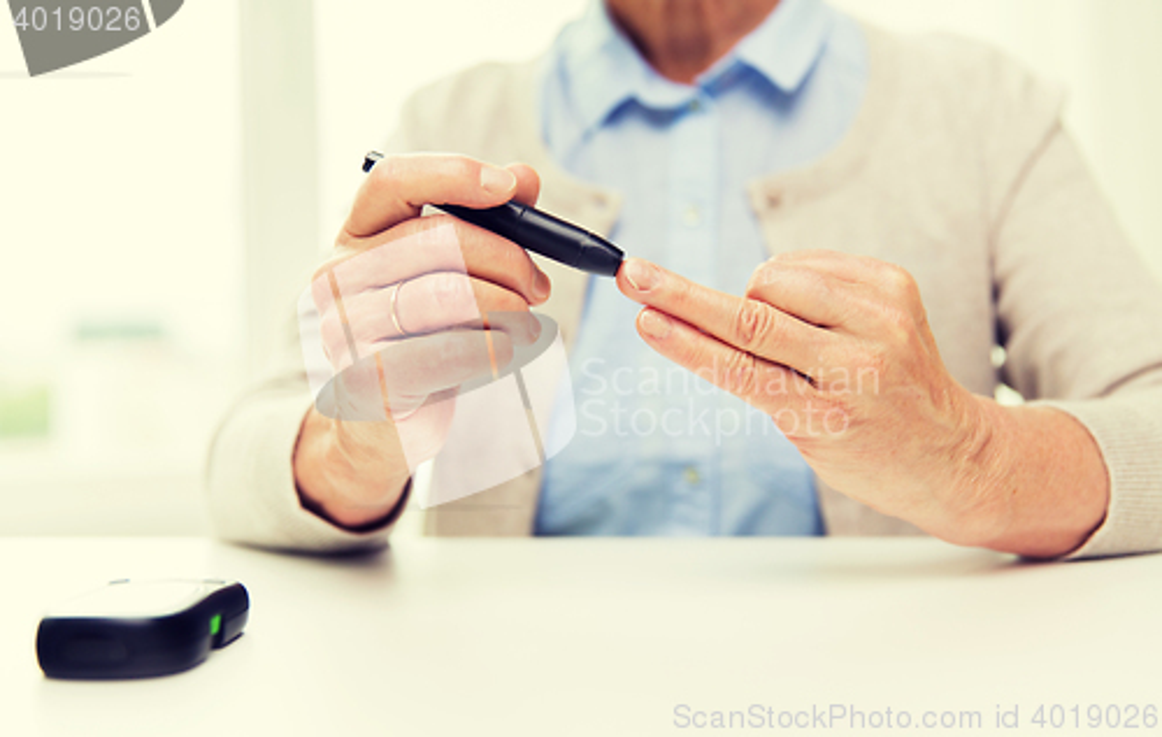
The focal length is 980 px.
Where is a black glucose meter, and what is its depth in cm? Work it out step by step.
Pixel: (140, 628)
Endpoints: (38, 647), (249, 607)
Span in pixels = √((249 − 38)² + (647 − 607)²) = 215 px
Real span ≈ 7.4 cm
Distance = focal length × real span ÷ span in pixels = 980 × 7.4 ÷ 215 = 33.7 cm
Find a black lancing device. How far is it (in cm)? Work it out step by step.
Pixel: (538, 233)
Endpoints: (363, 163), (619, 263)
Span in pixels = √((619 − 363)² + (263 − 163)²) = 275 px
Real span ≈ 11.1 cm
Distance = focal length × real span ÷ span in pixels = 980 × 11.1 ÷ 275 = 39.6 cm
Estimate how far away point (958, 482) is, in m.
0.45
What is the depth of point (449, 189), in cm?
39.0
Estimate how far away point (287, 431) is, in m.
0.53
